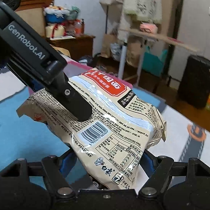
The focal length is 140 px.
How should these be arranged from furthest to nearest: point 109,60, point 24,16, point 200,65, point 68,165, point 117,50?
point 109,60
point 117,50
point 200,65
point 24,16
point 68,165

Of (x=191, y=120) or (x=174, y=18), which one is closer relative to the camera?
(x=191, y=120)

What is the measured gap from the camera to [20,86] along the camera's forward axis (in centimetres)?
59.1

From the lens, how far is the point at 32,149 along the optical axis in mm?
327

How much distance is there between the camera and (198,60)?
112.8cm

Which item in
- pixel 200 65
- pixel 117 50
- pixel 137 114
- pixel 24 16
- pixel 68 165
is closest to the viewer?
pixel 68 165

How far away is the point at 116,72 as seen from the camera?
1734 millimetres

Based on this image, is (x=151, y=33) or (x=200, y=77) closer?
(x=151, y=33)

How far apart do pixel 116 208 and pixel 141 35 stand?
990mm

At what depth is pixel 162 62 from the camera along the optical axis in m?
1.451

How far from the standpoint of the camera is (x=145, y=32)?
3.055ft

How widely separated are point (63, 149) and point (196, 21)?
167.0 centimetres

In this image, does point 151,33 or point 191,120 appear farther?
point 191,120

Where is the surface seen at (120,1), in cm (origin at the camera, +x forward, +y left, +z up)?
(140.1, -17.7, 129.2)

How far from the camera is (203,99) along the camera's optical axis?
124.8 cm

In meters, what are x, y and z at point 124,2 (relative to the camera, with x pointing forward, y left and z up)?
(1.138, -0.187, 1.038)

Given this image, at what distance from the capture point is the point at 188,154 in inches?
13.22

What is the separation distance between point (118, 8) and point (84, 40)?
923 millimetres

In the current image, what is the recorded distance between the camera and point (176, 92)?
61.34 inches

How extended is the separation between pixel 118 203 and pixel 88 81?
13.8 cm

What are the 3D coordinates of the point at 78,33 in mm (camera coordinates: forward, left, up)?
(1256, 259, 710)

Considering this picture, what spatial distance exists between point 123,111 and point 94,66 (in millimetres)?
1213

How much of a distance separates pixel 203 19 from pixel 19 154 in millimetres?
1796
